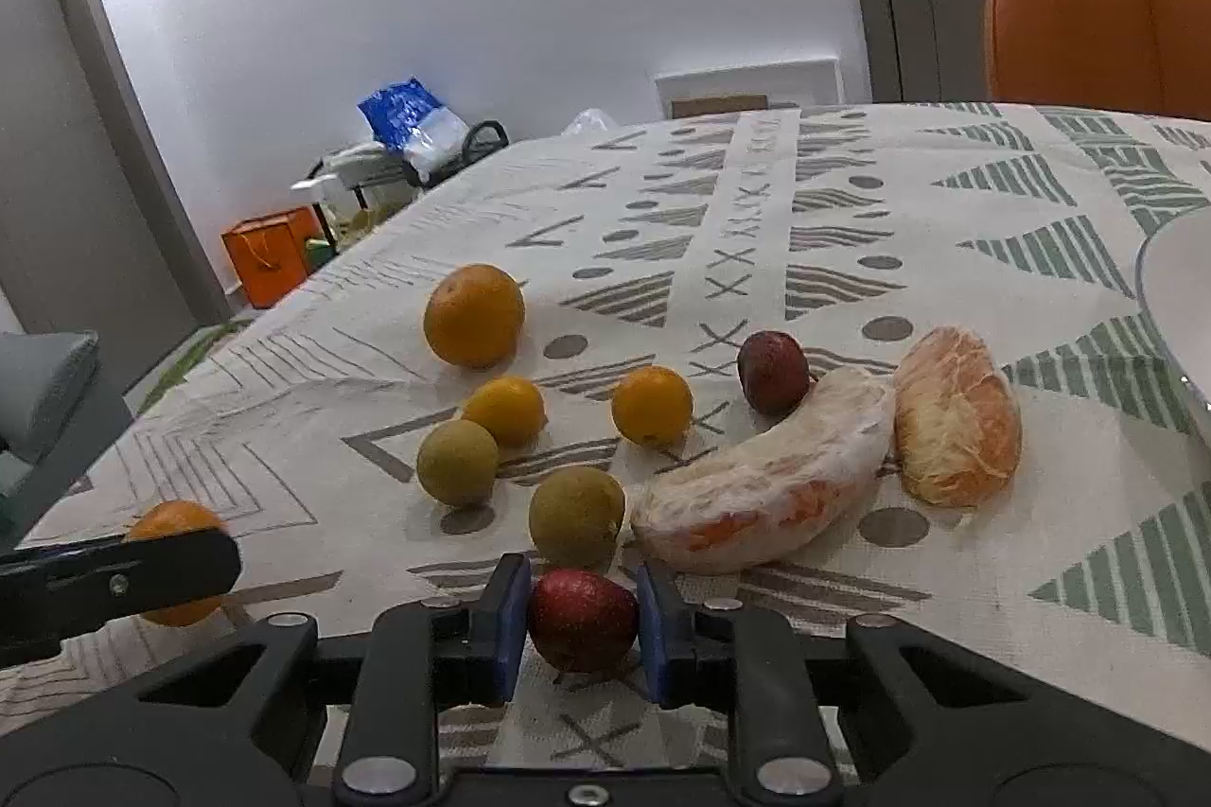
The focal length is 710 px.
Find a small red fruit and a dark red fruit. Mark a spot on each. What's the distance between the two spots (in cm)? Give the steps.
Small red fruit: at (581, 617), depth ≈ 12.2 cm
Dark red fruit: at (773, 371), depth ≈ 21.3 cm
Gap across the image ≈ 7.5 cm
Depth gap = 21.3 - 12.2 = 9.1 cm
Total distance = √(gap across the image² + depth gap²) = √(7.5² + 9.1²) = 11.8 cm
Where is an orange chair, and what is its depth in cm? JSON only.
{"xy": [1137, 26], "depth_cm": 49.8}
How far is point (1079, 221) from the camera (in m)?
0.263
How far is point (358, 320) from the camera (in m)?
0.352
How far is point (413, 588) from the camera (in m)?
0.195
